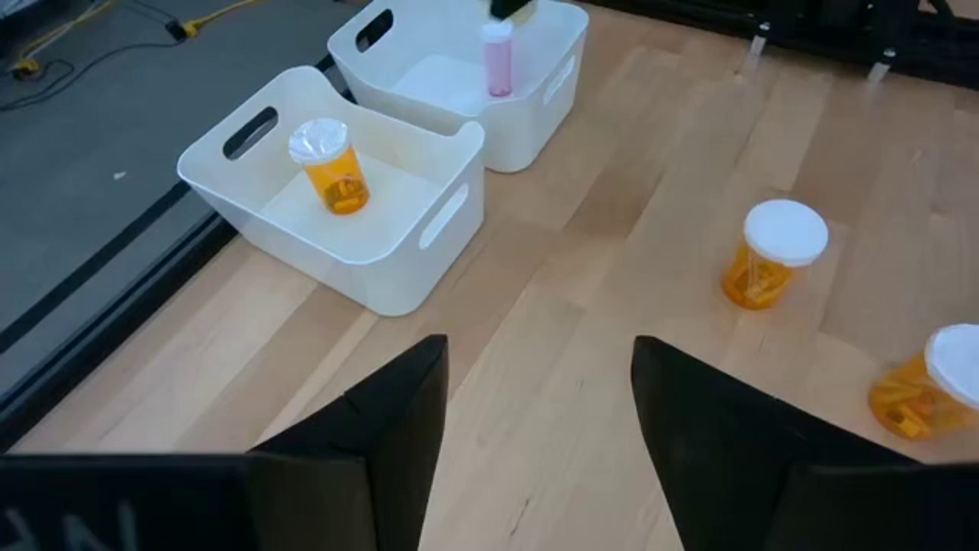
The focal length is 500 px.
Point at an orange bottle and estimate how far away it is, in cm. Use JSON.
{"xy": [787, 234], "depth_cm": 29.3}
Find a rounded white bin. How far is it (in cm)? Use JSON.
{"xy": [358, 247], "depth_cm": 39.6}
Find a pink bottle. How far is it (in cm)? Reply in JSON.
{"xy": [497, 31], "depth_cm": 43.8}
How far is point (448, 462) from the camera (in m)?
0.302
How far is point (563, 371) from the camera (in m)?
0.329
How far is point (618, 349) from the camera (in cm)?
33.4
